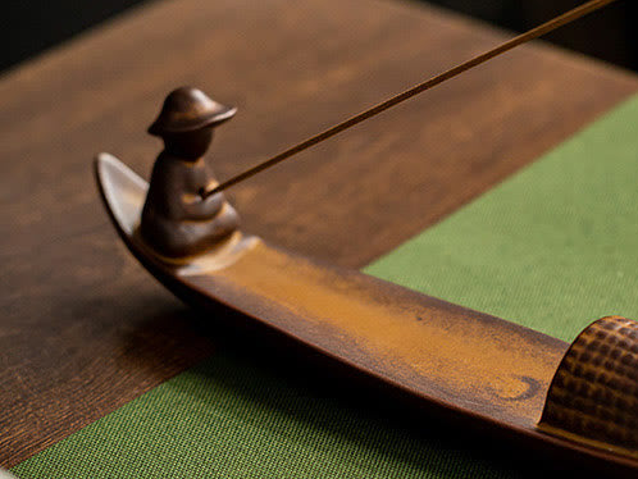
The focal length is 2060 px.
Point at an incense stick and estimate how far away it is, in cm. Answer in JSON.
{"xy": [482, 59], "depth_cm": 57.3}
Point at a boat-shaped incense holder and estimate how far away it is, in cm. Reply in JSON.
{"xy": [506, 368], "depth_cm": 57.5}
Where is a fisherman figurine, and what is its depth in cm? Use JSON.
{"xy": [186, 179], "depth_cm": 63.3}
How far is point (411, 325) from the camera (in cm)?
59.8
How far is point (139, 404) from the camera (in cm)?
60.3
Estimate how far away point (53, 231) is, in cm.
70.3
